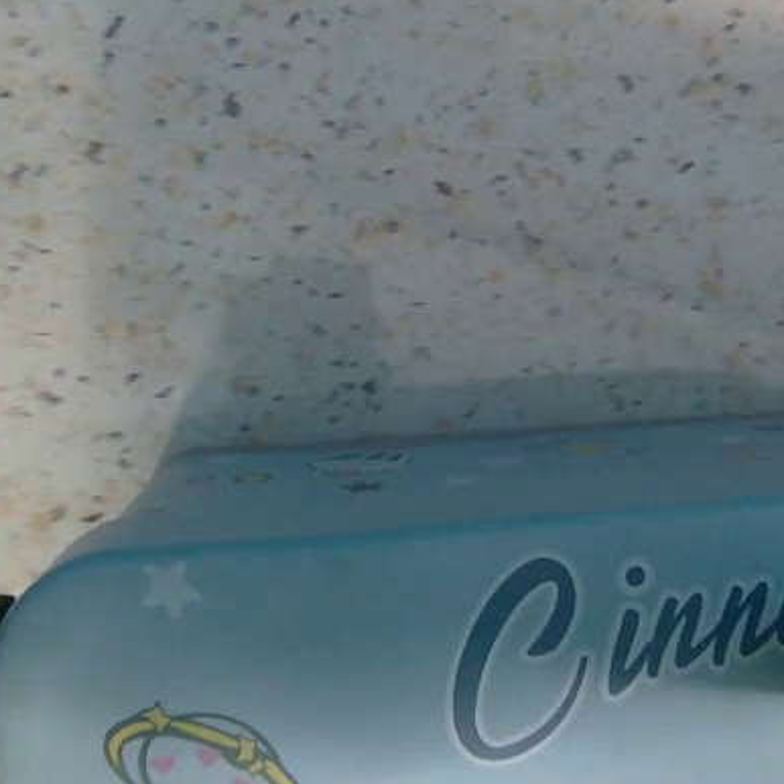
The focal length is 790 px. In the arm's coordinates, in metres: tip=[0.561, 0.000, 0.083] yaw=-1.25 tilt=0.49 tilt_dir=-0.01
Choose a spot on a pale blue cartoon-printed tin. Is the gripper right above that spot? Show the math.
Pale blue cartoon-printed tin: at (531, 634)
Spot straight below the gripper: (408, 638)
Gap right in the picture: about 0.013 m
Gap up in the picture: about 0.003 m
Picture right, in the arm's axes = (cos(yaw), sin(yaw)) = (cos(-1.25), sin(-1.25)) = (0.315, -0.949)
Picture up, in the arm's axes = (-sin(yaw), cos(yaw)) = (0.949, 0.315)
Move = gap right * picture right + gap up * picture up = 0.013 * (0.315, -0.949) + 0.003 * (0.949, 0.315) = (0.007, -0.011) m
New position = tip + move = (0.561, 0.000) + (0.007, -0.011) = (0.568, -0.011) m
Distance to move = sqrt(0.007^2 + (-0.011)^2) = 0.013 m
Lined up (within 0.02 m)? 0.013 < 0.02, so yes
